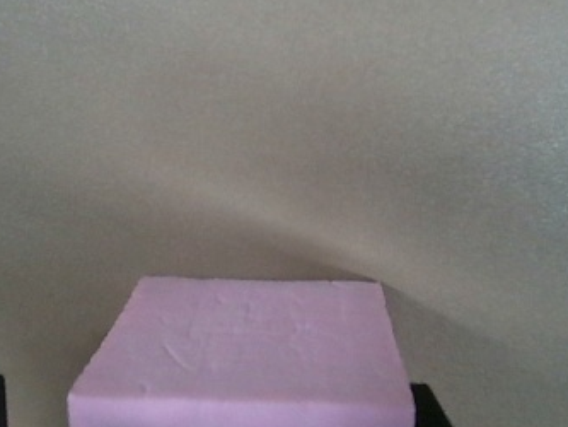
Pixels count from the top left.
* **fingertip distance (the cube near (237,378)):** 0.046 m
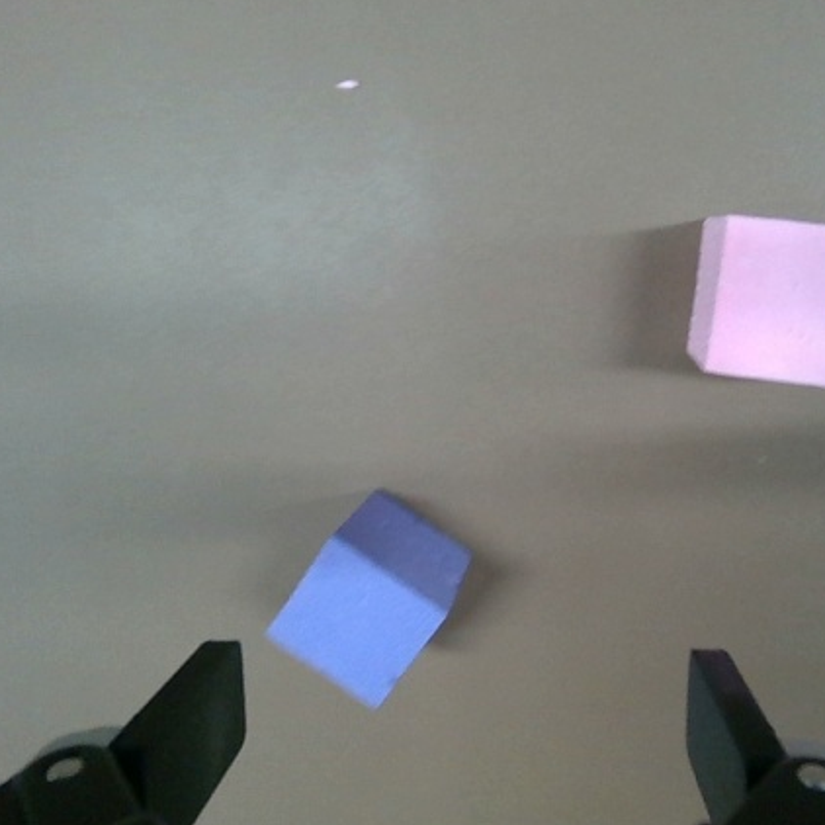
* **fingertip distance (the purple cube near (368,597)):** 0.165 m
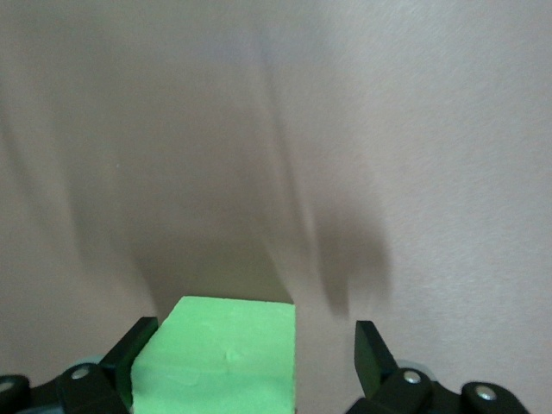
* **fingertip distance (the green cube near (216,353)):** 0.040 m
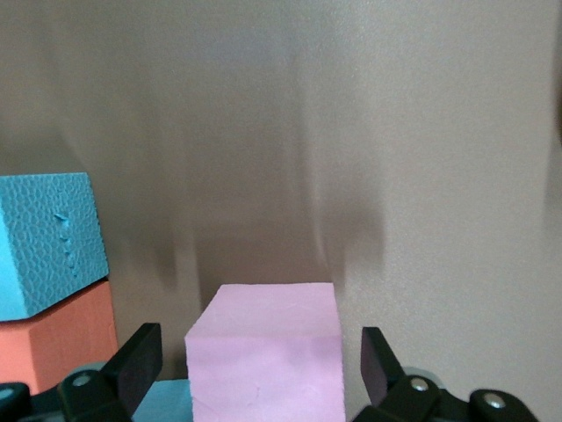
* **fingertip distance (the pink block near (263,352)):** 0.037 m
